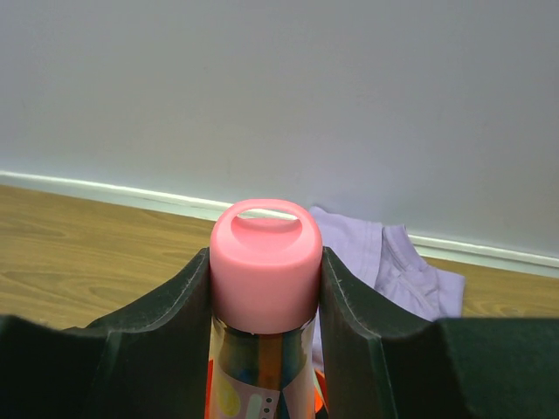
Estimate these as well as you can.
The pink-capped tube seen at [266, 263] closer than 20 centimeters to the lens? yes
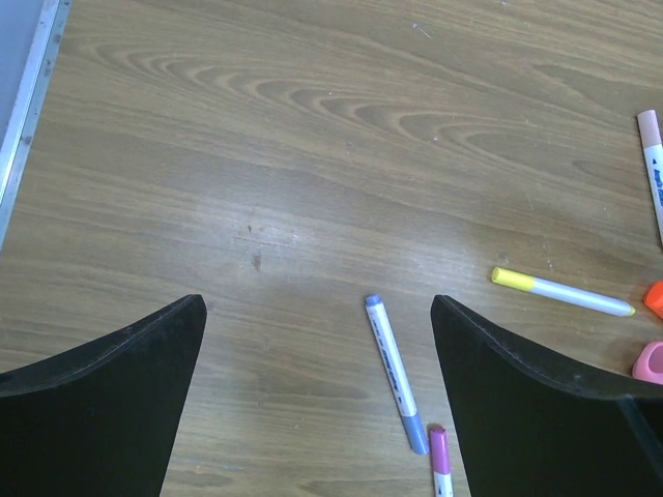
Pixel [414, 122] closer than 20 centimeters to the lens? no
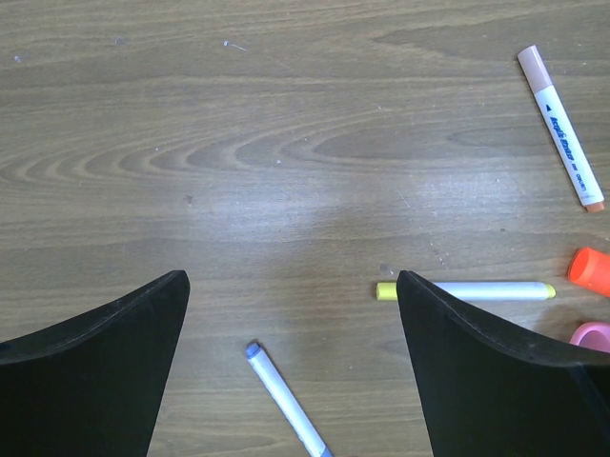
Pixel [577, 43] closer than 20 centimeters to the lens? no
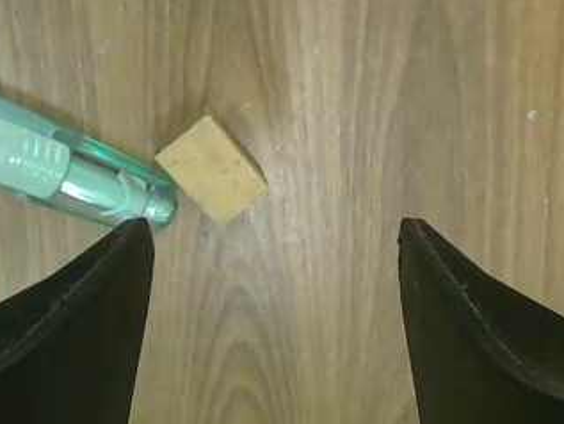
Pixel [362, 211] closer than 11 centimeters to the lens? no
